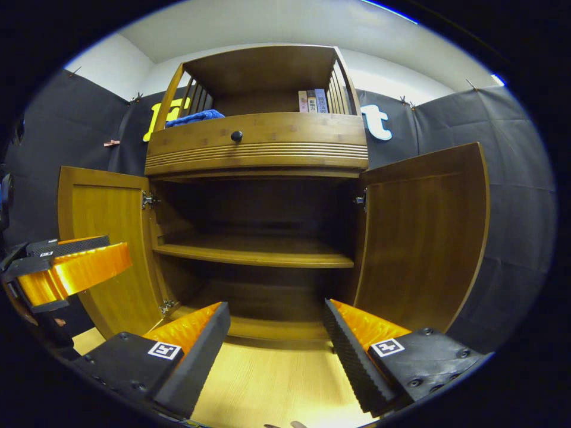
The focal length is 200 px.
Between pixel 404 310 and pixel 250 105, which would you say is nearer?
pixel 404 310

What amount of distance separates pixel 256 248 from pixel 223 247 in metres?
0.094

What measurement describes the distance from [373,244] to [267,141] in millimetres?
329

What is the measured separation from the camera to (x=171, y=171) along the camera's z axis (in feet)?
1.289

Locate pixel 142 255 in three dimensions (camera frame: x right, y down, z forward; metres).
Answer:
(-0.381, 0.124, 0.392)

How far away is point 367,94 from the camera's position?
0.950 meters

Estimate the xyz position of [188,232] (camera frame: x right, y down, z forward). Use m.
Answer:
(-0.357, 0.078, 0.636)

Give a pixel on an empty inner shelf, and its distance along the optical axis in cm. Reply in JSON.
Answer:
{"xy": [254, 252], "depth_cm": 48.9}

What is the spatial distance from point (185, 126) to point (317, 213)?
23.48 inches

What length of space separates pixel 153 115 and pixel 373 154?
131.2 centimetres

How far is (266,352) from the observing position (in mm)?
469

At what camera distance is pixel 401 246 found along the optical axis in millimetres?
252

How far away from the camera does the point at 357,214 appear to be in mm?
431

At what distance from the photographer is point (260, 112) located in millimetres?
759

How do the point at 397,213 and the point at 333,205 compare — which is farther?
the point at 333,205

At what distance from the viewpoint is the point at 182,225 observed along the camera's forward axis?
1.965 feet

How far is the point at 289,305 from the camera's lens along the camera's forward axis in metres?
0.638

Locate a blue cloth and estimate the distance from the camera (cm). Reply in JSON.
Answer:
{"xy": [195, 117], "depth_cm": 42.9}

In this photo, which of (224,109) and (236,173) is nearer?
(236,173)

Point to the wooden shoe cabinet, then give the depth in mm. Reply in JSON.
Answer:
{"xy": [254, 142], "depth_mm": 386}
